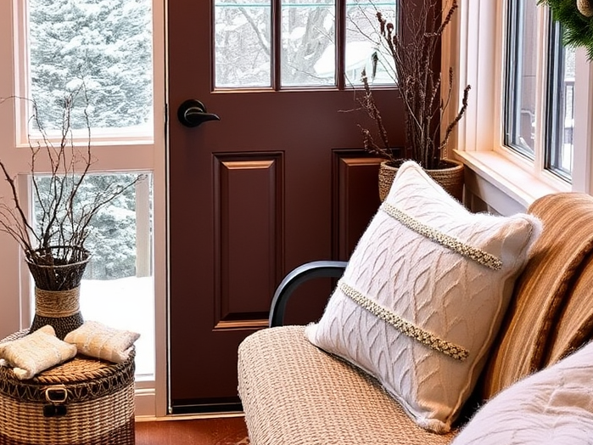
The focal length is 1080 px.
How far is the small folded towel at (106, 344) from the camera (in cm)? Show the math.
Edges: (67, 333), (129, 350)
Real span ≈ 18.5 cm
Span in pixels = √((129 - 67)² + (350 - 333)²) = 64 px
Depth = focal length · real span / span in pixels = 1080 · 18.5 / 64 = 312.2 cm
